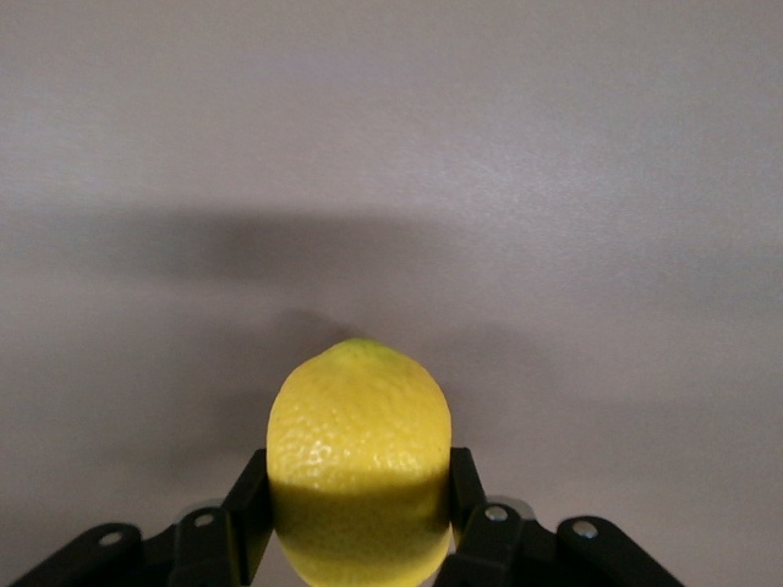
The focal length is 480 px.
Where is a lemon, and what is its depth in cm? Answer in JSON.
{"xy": [360, 418], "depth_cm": 12.5}
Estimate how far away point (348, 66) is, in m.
0.190
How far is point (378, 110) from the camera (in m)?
0.193
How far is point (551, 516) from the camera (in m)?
0.224
